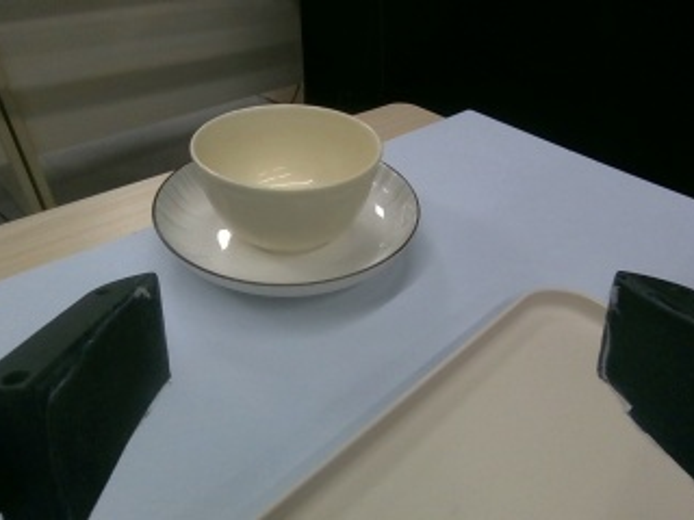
Does the spot at (528,360) appear closer to the camera than the spot at (155,53) in this picture? Write 1 for yes and 0 for no. 1
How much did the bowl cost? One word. Unknown
How far away does the bowl near (289,176) sit from the point where this was shot? (Unit: mm) 352 millimeters
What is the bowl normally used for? Holding food
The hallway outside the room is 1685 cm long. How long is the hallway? 1685 cm
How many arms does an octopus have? Eight arms
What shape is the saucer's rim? Round
Which of these is closer to the viewer: the spot at (367,495) or the spot at (48,29)? The spot at (367,495)
